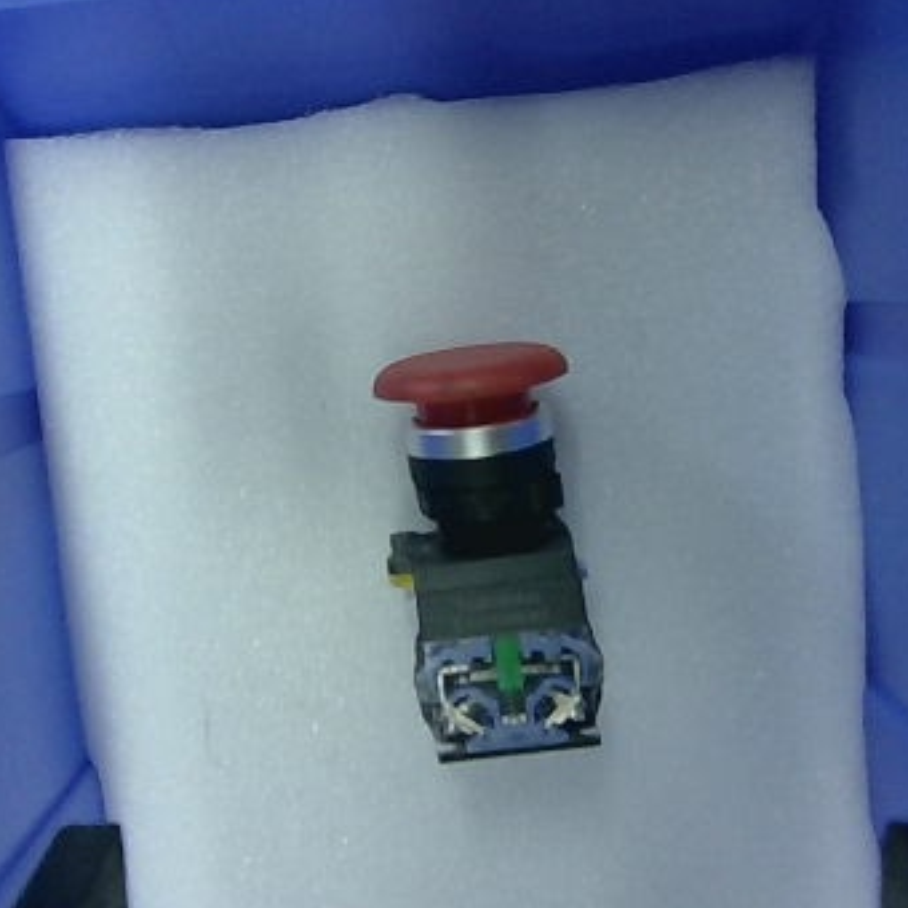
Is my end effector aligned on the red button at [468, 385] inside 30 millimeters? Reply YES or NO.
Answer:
NO
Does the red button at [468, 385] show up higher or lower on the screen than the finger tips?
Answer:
higher
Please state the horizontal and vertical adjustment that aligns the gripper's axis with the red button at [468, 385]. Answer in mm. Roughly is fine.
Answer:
left: 4 / up: 52
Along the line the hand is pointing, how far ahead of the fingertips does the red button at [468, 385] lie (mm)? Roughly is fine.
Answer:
75
